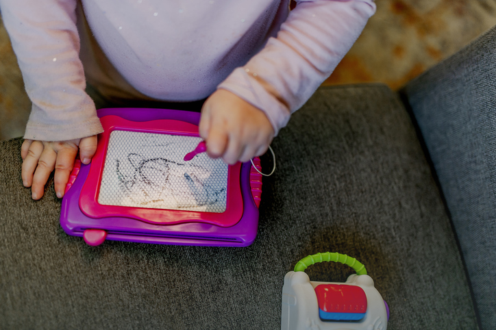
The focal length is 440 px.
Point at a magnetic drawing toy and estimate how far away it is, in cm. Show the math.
Position in the image: (160, 185)
Endpoints: (71, 172), (259, 200)
Size in the image = √((259 − 71)² + (200 − 172)²) = 190 px
Actual size ≈ 18.4 cm
Depth = focal length × actual size ÷ size in the image = 440 × 18.4 ÷ 190 = 42.6 cm
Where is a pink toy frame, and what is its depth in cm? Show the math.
Position in the image: (155, 213)
Endpoints: (91, 163), (242, 205)
Size in the image = √((242 − 91)² + (205 − 163)²) = 157 px
Actual size ≈ 15.0 cm
Depth = focal length × actual size ÷ size in the image = 440 × 15.0 ÷ 157 = 42.0 cm
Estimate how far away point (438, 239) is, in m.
0.51
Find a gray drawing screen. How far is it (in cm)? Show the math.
Position in the image: (161, 173)
Endpoints: (105, 163), (227, 185)
Size in the image = √((227 − 105)² + (185 − 163)²) = 124 px
Actual size ≈ 12.2 cm
Depth = focal length × actual size ÷ size in the image = 440 × 12.2 ÷ 124 = 43.3 cm
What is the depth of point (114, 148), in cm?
43.9
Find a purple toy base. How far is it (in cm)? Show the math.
Position in the image: (153, 230)
Endpoints: (63, 198), (257, 216)
Size in the image = √((257 − 63)² + (216 − 198)²) = 195 px
Actual size ≈ 18.5 cm
Depth = focal length × actual size ÷ size in the image = 440 × 18.5 ÷ 195 = 41.7 cm
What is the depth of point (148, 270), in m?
0.43
